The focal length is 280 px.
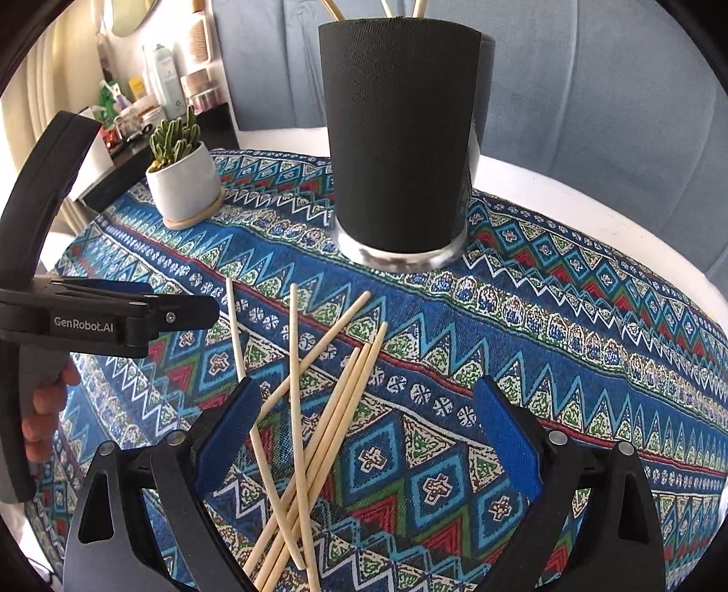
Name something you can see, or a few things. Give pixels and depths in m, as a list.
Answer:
- chopsticks (296, 410): 0.137 m
- black holder (396, 137): 0.129 m

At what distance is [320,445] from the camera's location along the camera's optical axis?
126 millimetres

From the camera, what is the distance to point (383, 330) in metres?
0.166

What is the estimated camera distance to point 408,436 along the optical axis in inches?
5.09

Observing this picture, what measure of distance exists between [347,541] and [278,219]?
248mm

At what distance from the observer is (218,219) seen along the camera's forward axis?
0.825 feet

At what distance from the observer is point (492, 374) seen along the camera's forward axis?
0.481ft

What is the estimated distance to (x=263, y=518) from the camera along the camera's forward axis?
0.103 metres

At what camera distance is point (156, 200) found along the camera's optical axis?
0.727ft

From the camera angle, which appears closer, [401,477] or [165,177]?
[401,477]

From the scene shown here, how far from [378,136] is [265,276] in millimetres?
125

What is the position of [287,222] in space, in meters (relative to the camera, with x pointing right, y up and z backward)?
(-0.068, 0.072, -0.239)

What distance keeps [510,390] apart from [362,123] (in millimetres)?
170

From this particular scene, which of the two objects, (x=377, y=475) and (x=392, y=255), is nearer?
(x=377, y=475)

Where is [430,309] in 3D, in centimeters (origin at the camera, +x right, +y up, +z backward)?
(4.3, -0.4, -17.6)

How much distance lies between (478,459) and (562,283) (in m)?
0.156

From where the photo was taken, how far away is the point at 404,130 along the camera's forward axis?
12.5 cm
